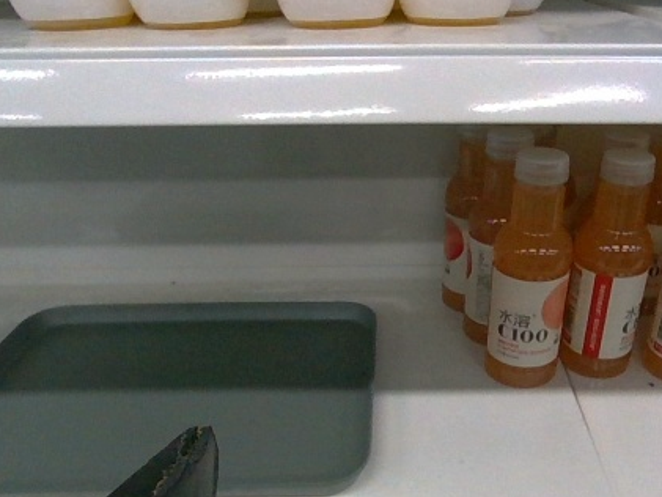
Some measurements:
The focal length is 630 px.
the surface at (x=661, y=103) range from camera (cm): 25.9
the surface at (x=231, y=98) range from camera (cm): 27.6
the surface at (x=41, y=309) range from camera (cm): 70.0
